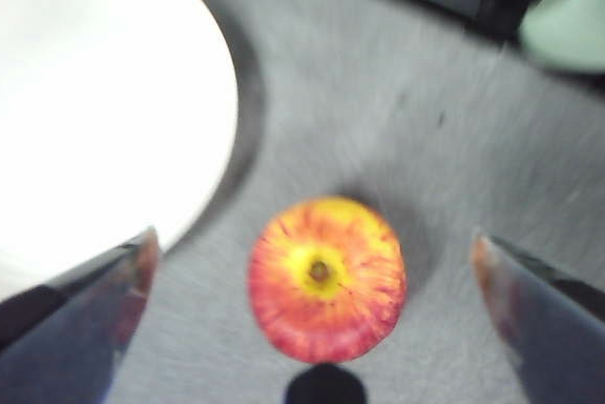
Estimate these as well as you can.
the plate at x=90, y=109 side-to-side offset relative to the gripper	13.3 cm left
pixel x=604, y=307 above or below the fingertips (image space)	below
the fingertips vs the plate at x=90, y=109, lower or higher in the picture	lower
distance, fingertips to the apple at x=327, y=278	6.3 cm
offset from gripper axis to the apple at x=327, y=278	0.4 cm right; 4.5 cm down
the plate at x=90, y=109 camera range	27.9 cm
